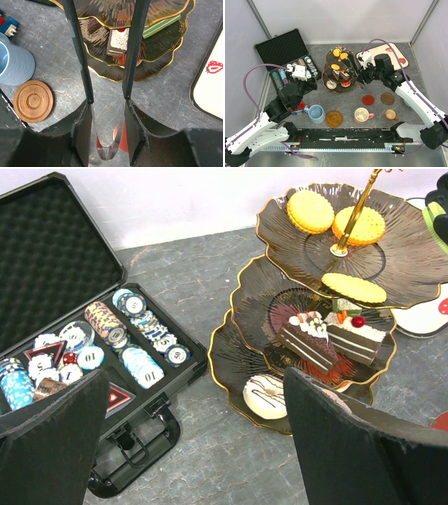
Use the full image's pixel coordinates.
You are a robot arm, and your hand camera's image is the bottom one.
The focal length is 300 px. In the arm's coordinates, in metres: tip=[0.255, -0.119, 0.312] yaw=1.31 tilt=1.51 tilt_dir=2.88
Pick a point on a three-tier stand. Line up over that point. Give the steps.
Three-tier stand: at (418, 256)
Where the gripper would land: (209, 487)
Error right in the image: about 0.197 m
Error up in the image: about 0.141 m
Image right, in the arm's axes = (cos(yaw), sin(yaw)) = (cos(1.31), sin(1.31)) = (0.258, 0.966)
Image up, in the arm's axes = (-sin(yaw), cos(yaw)) = (-0.966, 0.258)
Move = error right * image right + error up * image up = 0.197 * (0.258, 0.966) + 0.141 * (-0.966, 0.258) = (-0.085, 0.227) m
Goal = tip + move = (0.255, -0.119) + (-0.085, 0.227) = (0.170, 0.108) m
Length of the move = sqrt((-0.085)^2 + 0.227^2) = 0.242 m
Already lined up (within 0.02 m)? 0.242 >= 0.02, so no
